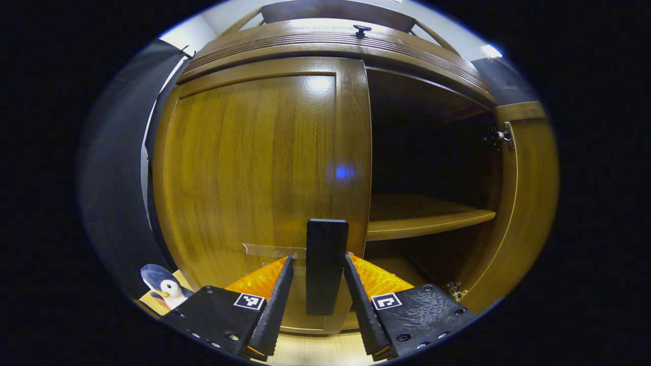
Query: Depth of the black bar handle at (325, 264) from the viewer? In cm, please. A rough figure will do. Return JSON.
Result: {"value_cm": 12}
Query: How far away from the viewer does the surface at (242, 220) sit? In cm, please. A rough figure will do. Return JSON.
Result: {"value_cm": 14}
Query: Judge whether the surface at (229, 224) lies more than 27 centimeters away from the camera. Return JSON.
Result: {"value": false}
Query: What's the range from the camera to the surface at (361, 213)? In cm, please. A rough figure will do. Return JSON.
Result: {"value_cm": 14}
